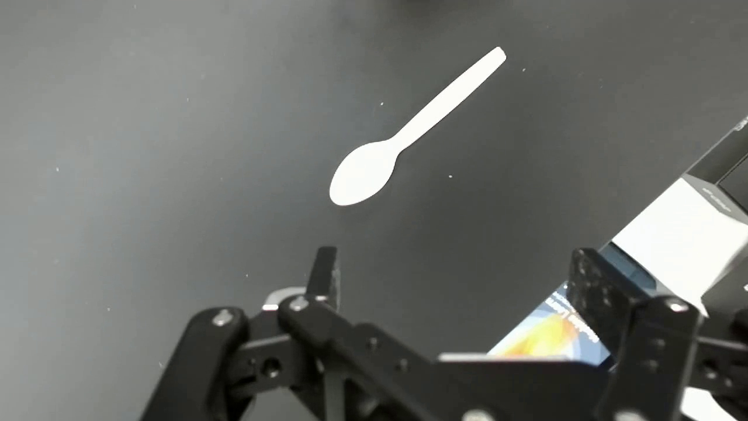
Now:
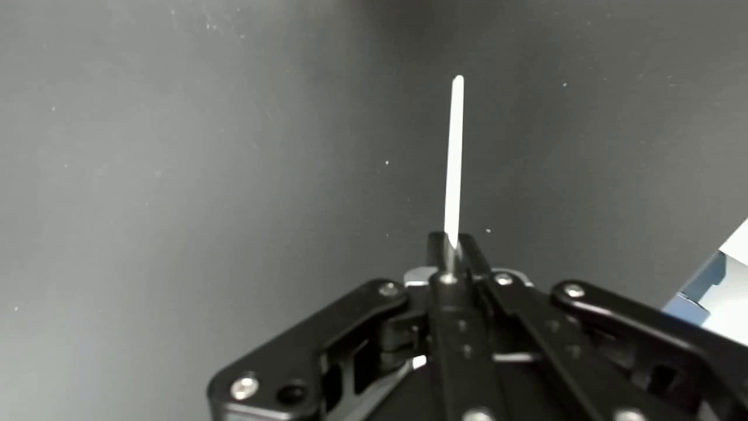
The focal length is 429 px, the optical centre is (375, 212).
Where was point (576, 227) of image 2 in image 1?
[519, 187]
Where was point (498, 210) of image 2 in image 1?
[461, 161]
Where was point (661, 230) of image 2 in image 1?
[583, 202]
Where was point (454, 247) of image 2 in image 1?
moved
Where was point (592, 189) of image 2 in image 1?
[535, 157]
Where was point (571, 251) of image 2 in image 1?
[512, 207]
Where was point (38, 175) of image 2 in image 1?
[108, 59]
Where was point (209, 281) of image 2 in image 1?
[222, 176]
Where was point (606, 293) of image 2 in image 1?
on the gripper
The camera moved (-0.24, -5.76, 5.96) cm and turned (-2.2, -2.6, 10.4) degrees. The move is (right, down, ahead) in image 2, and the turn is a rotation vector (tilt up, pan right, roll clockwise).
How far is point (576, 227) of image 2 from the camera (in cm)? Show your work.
In image 1: (519, 187)
Lens distortion: small
With the camera's turn undone = (519, 187) rotated by (2.2, 2.6, -10.4) degrees = (533, 142)
Parallax in y = 142 - 227 = -85 px
Pixels from centre = 142 - 212 = -70 px
Depth = (focal length × move down - pixels from centre × move ahead) / parallax = (429 × (-5.76) - (-70) × 5.96) / (-85) = (-2471.04 - (-417.2)) / (-85) = -2053.84 / (-85) = 24.2 cm
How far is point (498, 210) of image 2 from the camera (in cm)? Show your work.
In image 1: (461, 161)
Lens distortion: small
With the camera's turn undone = (461, 161) rotated by (2.2, 2.6, -10.4) degrees = (470, 127)
Parallax in y = 127 - 210 = -83 px
Pixels from centre = 127 - 212 = -85 px
Depth = (focal length × move down - pixels from centre × move ahead) / parallax = (429 × (-5.76) - (-85) × 5.96) / (-83) = (-2471.04 - (-506.6)) / (-83) = -1964.44 / (-83) = 23.7 cm
